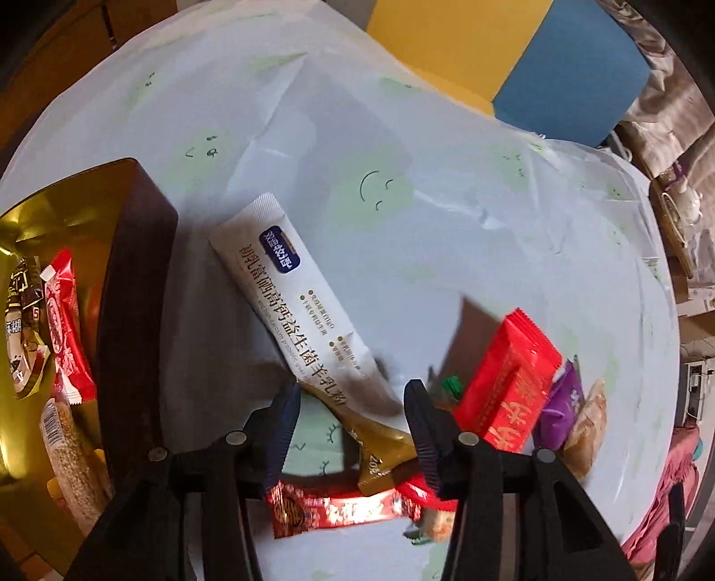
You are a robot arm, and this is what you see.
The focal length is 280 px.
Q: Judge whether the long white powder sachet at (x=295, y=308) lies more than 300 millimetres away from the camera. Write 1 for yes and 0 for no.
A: 0
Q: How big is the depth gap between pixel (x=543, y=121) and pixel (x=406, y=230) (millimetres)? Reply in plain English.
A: Subtracting the depth of pixel (x=406, y=230) from that of pixel (x=543, y=121) gives 321 millimetres.
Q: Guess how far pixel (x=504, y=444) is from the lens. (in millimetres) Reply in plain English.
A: The camera is separated from pixel (x=504, y=444) by 115 millimetres.
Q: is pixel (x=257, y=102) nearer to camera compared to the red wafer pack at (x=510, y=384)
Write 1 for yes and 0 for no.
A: 0
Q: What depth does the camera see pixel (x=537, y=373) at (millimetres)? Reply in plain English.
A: The z-distance from the camera to pixel (x=537, y=373) is 130 millimetres.
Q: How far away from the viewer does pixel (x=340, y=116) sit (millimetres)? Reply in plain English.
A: Pixel (x=340, y=116) lies at roughly 168 millimetres from the camera.
